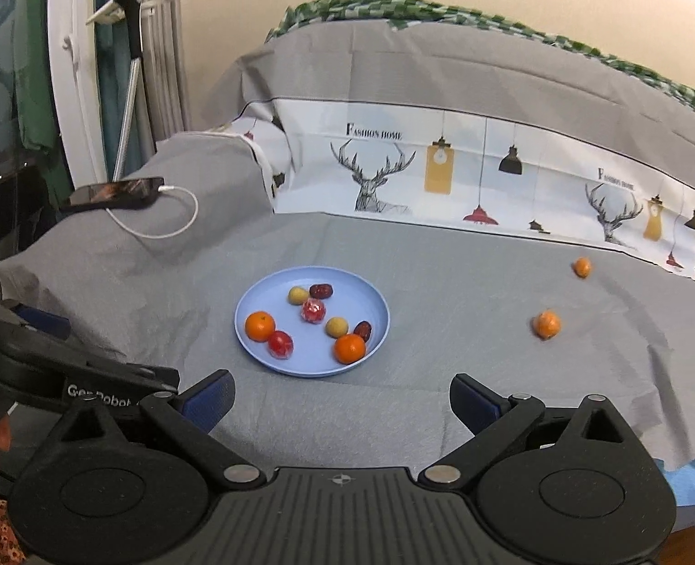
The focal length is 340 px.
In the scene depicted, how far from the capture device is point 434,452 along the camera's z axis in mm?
307

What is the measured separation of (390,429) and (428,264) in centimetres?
31.7

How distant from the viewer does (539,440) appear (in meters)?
0.08

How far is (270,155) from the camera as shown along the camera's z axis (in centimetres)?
66.7

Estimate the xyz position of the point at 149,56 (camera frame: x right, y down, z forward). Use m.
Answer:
(-0.510, -0.595, 0.631)

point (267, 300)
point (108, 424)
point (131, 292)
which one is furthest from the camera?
point (267, 300)

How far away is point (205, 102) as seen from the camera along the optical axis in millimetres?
783

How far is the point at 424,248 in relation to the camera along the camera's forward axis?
23.90 inches

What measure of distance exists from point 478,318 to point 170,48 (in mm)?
1148

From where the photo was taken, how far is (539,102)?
60.5 centimetres

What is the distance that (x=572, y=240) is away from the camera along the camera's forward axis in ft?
2.08

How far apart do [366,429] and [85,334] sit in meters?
0.32

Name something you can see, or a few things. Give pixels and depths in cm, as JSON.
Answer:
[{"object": "blue plate", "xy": [255, 340], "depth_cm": 40.9}, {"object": "grey sheet", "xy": [438, 399], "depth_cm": 35.7}]

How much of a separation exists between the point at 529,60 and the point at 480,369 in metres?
0.69

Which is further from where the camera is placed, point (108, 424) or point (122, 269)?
point (122, 269)

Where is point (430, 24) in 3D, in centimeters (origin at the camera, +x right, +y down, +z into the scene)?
(19.1, -59.6, 60.6)

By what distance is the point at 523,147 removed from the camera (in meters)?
0.66

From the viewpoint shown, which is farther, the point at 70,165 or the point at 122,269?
the point at 70,165
